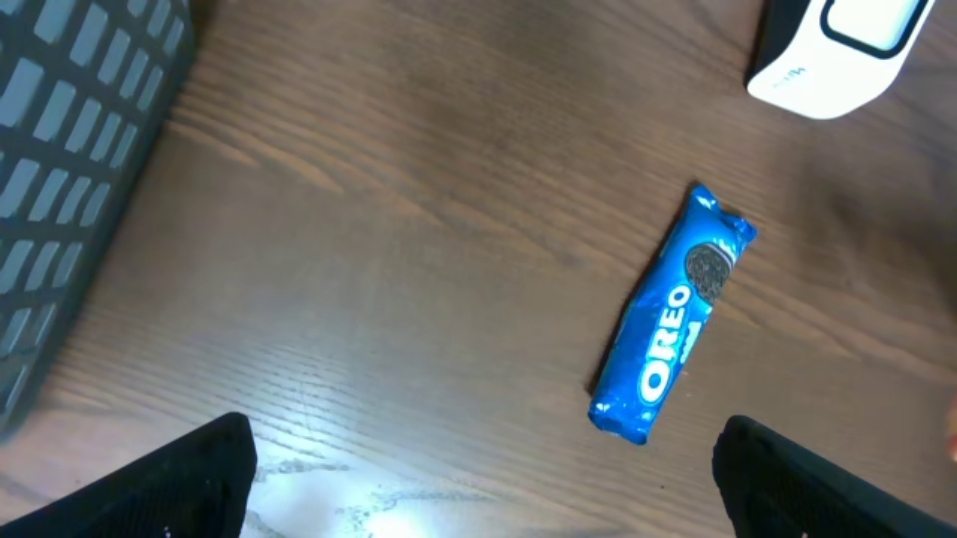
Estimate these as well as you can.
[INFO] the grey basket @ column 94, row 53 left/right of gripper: Left
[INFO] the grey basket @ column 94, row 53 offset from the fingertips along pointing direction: 6.6in
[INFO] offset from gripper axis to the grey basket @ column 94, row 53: Left 6.9in; up 2.6in
